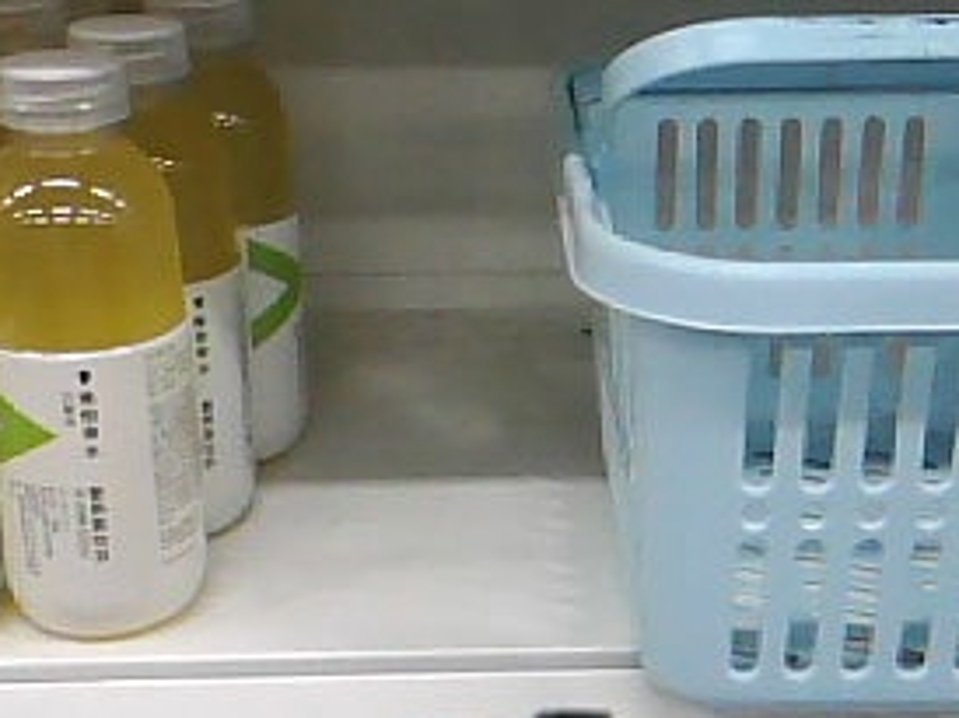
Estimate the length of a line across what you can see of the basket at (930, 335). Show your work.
Physical size: about 20.2 cm
Endpoints: (924, 19), (939, 705)
Apparent size = sqrt((939 - 924)^2 + (705 - 19)^2) = 686 px
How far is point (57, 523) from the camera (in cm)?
53.9
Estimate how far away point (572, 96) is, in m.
0.642
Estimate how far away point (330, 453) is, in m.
0.701
